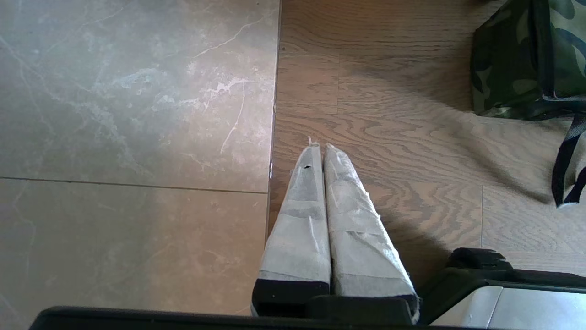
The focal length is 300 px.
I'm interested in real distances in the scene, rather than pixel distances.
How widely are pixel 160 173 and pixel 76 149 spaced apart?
184 millimetres

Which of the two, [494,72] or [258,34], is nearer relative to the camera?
[494,72]

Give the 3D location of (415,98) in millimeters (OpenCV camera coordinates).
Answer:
(247, -145, 613)

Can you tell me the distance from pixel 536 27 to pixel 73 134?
0.853 m

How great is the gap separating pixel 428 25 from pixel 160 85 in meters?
0.577

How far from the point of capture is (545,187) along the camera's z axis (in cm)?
60.5

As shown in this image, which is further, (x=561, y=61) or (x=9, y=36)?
(x=9, y=36)

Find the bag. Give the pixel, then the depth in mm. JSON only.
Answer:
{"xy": [526, 59], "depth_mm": 466}

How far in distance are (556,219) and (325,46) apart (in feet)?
1.952

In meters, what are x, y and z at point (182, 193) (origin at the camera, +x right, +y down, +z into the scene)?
(-0.229, 0.050, 0.591)

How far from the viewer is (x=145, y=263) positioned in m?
0.583

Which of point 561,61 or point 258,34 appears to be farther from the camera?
point 258,34

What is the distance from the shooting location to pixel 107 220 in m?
0.587

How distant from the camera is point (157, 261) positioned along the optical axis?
1.913 feet

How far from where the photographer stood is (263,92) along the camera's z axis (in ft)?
1.999

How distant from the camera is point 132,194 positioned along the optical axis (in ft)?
1.934

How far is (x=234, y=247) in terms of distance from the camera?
0.588 metres

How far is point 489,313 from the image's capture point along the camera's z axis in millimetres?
343
